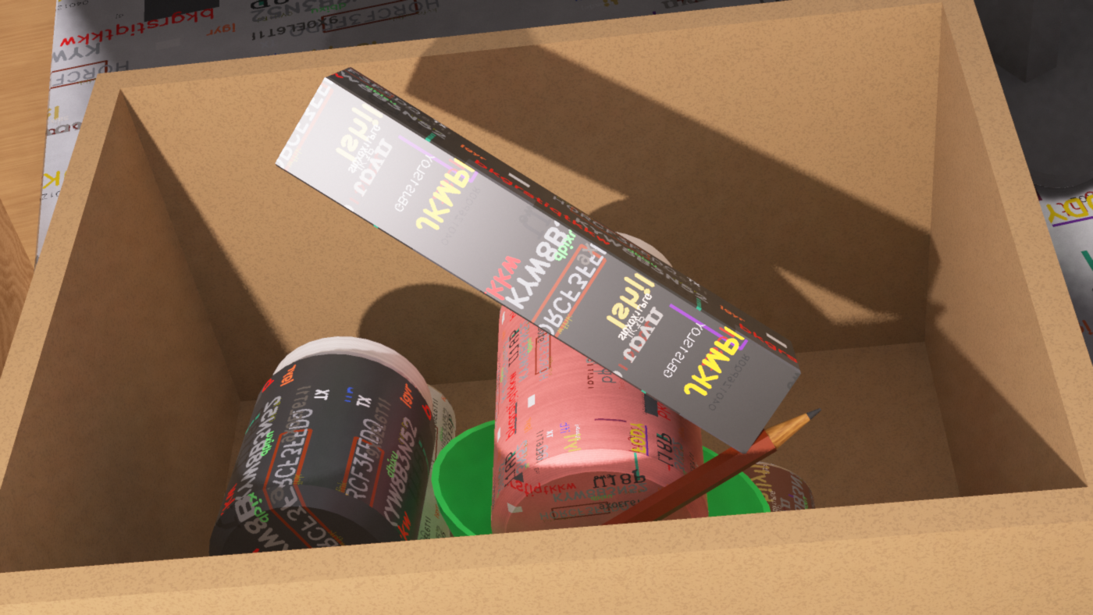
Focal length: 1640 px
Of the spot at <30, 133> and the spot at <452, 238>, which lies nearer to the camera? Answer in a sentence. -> The closer one is the spot at <452, 238>.
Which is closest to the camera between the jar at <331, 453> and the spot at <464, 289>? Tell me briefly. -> Going with the jar at <331, 453>.
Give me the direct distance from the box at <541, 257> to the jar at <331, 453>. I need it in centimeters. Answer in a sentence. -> I'd say 12.7 centimeters.
